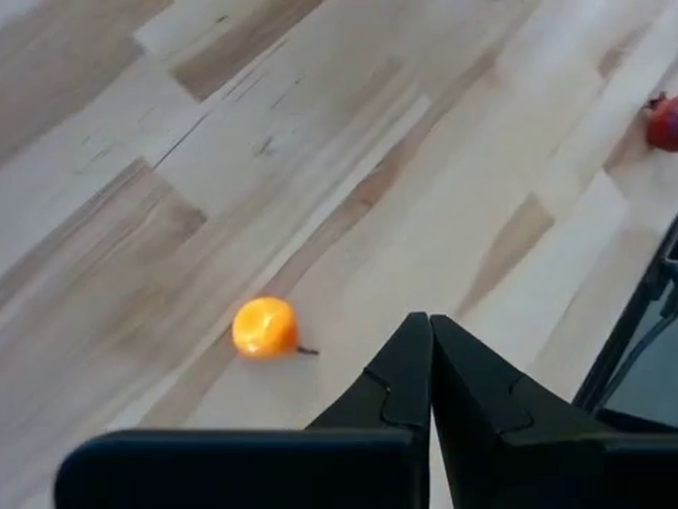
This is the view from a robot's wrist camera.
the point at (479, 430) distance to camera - 6.1 centimetres
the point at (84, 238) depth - 22.3 centimetres
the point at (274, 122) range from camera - 25.6 centimetres
